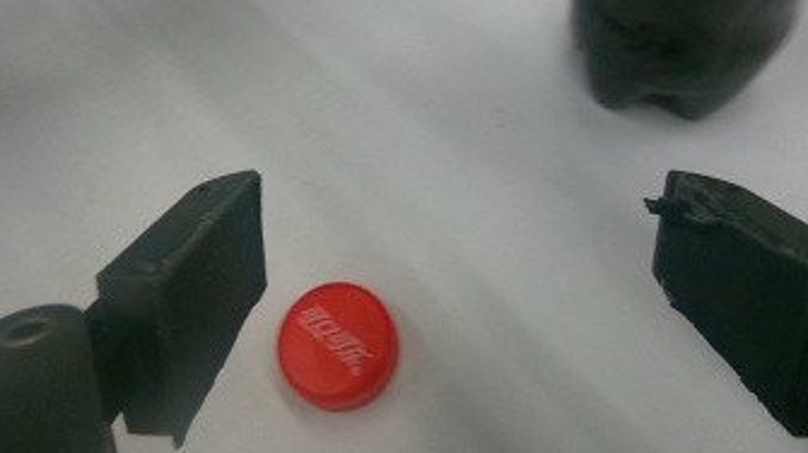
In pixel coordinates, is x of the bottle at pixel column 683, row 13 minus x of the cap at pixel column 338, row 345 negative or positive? positive
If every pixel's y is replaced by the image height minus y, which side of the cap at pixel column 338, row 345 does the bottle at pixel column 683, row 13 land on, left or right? right
